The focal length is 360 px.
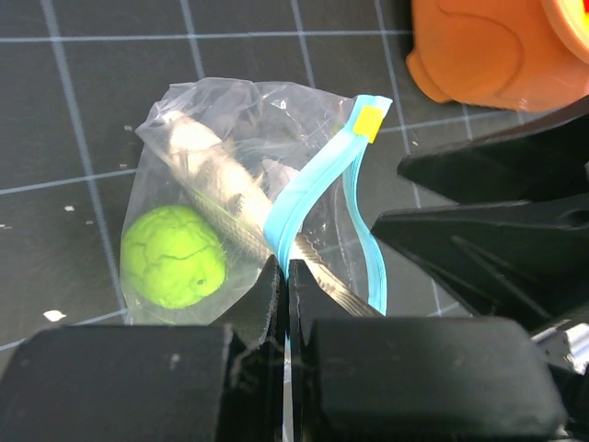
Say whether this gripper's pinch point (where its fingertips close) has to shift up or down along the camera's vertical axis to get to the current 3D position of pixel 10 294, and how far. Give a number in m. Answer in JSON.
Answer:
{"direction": "down", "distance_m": 0.032}

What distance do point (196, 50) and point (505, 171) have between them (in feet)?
0.871

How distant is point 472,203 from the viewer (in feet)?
0.670

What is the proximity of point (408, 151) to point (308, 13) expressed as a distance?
0.179 meters

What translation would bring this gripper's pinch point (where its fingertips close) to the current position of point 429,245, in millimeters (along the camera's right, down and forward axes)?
(63, -8, 11)

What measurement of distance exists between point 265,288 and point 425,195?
34.9 centimetres

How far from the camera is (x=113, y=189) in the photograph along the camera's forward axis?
0.284 meters

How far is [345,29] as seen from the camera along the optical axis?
379mm

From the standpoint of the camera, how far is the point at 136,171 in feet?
0.955

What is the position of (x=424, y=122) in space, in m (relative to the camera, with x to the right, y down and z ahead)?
(0.150, -0.117, 0.418)

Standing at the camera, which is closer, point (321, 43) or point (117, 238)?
point (117, 238)

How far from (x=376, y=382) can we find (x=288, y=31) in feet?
1.242

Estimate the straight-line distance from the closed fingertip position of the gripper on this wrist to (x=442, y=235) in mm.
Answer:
67

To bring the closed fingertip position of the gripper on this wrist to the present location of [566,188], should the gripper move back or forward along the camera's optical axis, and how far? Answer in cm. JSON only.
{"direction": "forward", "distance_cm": 3.2}

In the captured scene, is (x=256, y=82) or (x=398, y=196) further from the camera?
(x=398, y=196)

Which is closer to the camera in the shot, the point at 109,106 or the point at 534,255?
the point at 534,255

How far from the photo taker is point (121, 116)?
0.288 meters

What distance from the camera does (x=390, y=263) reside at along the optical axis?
1.279 feet

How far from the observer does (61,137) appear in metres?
0.271

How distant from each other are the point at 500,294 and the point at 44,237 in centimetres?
29.6

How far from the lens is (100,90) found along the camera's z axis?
0.283 metres

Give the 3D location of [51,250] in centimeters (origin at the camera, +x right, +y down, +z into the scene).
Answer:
(-18.1, 2.1, 26.5)

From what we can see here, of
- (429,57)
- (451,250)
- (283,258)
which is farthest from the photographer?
(429,57)

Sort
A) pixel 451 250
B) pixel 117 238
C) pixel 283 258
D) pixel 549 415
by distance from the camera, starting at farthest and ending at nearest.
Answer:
pixel 117 238 → pixel 451 250 → pixel 283 258 → pixel 549 415

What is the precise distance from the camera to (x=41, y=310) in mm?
261

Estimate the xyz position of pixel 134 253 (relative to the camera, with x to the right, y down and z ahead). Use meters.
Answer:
(-0.123, 0.023, 0.275)

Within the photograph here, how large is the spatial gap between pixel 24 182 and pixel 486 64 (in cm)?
39.6
